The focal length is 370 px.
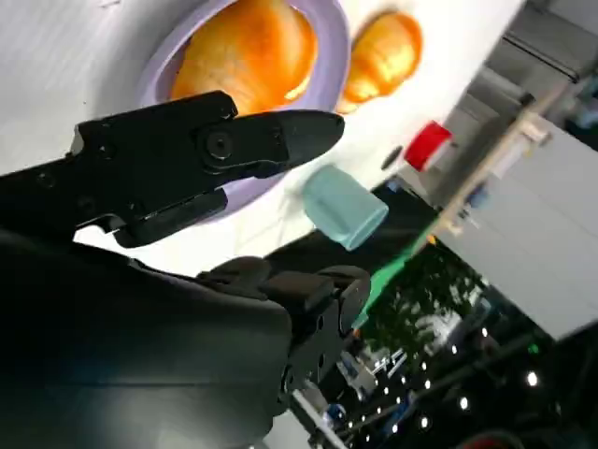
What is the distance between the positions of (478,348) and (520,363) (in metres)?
0.436

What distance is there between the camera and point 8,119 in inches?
6.71

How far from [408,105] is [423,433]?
16.882ft

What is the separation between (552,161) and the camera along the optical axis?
2.032 meters

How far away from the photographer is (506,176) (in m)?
2.217

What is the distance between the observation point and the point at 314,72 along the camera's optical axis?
0.976ft

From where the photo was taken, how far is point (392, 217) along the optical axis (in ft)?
3.601

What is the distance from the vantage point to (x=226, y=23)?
7.18 inches

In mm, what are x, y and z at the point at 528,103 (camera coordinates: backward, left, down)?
(-1952, -1231, -671)

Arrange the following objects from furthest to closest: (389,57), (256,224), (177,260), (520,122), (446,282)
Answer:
(446,282) → (520,122) → (256,224) → (177,260) → (389,57)

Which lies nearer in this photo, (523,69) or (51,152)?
(51,152)

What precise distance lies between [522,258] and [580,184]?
0.562m

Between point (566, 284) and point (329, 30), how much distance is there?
2.545 m

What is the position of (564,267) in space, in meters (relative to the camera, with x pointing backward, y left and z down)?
(-2.164, -1.582, 0.239)

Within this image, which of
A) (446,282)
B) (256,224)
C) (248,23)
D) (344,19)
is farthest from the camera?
(446,282)

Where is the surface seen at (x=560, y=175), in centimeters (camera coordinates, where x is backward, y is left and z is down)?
(-202.7, -145.6, -29.4)

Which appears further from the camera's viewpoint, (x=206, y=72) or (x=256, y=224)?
(x=256, y=224)

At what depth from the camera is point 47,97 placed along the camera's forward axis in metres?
0.176

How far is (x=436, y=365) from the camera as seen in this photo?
14.805 ft

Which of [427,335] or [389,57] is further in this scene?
[427,335]

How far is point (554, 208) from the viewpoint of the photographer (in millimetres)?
2098

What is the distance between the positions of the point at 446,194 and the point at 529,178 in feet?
1.533

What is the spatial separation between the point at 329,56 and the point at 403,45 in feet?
0.287
